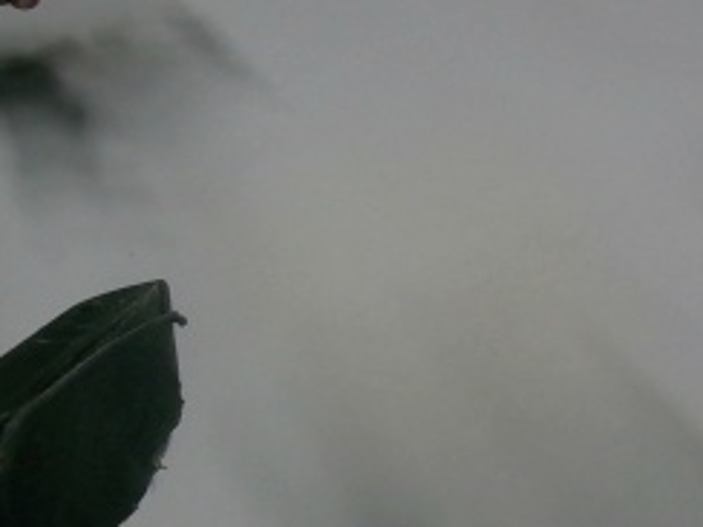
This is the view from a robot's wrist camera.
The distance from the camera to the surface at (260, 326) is 0.25 metres.
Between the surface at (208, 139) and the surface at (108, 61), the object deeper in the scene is the surface at (108, 61).
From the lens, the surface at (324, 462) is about 0.21 metres away.
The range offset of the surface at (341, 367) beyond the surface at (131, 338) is 0.15 metres.
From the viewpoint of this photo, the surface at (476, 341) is 0.23 metres away.
